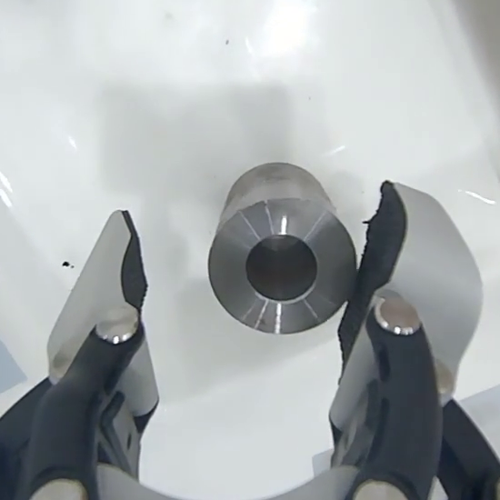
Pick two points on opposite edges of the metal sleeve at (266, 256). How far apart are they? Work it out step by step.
Physical span ≈ 3.5 cm
Edge pixels: (212, 288), (336, 217)
Span in the image = √((336 − 212)² + (288 − 217)²) = 143 px
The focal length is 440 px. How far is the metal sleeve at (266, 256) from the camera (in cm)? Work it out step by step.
Distance from the camera = focal length × physical span ÷ span in the image = 440 × 3.5 ÷ 143 = 10.8 cm
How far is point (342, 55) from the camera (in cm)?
14.0
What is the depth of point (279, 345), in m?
0.17
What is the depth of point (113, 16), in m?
0.14
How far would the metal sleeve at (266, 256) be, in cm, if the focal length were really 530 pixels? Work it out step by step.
Distance from the camera = focal length × physical span ÷ span in the image = 530 × 3.5 ÷ 143 = 13.0 cm
